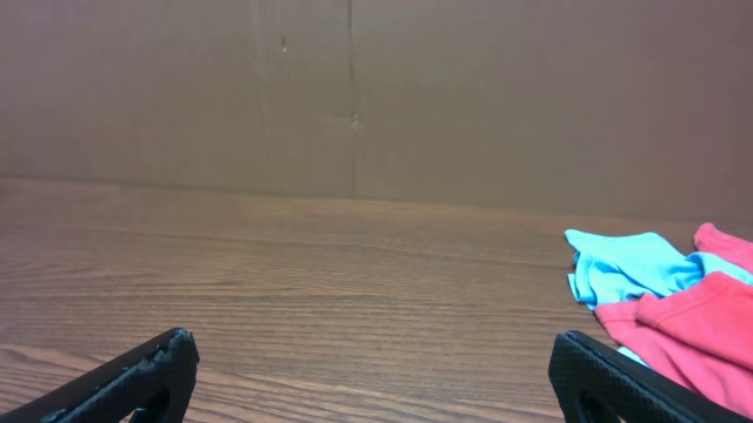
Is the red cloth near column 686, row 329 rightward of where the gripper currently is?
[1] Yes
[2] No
[1] Yes
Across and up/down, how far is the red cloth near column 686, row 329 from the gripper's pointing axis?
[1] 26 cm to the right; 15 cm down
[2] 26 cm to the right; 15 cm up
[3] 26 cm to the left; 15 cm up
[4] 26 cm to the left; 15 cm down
[1] 26 cm to the right; 15 cm down
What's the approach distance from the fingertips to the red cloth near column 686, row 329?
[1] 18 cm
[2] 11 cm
[1] 18 cm
